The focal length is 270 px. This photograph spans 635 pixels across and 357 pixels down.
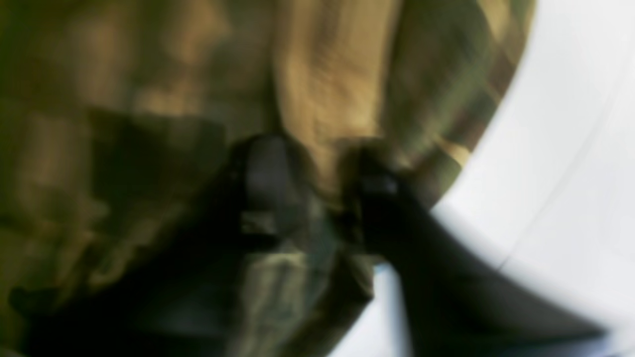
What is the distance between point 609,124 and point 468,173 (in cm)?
11.3

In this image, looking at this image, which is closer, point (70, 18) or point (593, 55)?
point (70, 18)

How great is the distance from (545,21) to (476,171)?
0.09 m

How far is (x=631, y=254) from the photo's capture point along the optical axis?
0.21 m

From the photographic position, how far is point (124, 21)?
8.5 centimetres

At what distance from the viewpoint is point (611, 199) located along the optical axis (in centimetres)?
19.1

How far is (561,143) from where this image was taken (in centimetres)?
16.6

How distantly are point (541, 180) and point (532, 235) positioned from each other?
0.04 metres

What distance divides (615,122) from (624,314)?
18.6cm

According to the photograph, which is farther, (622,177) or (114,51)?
(622,177)

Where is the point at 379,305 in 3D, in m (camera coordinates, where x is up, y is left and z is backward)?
(-0.073, -0.035, -0.155)

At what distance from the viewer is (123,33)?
0.281 feet

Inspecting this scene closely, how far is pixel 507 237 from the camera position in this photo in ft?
0.56

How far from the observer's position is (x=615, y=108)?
0.17 meters

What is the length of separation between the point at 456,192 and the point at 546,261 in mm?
104

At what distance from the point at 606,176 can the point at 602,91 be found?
0.198 ft

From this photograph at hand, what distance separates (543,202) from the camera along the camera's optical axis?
17.3 cm

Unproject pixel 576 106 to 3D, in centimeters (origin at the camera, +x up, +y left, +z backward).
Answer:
(4.4, -15.7, -16.2)

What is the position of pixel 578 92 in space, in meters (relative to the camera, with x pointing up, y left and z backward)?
(0.051, -0.155, -0.160)

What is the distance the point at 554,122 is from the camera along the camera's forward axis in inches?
6.33
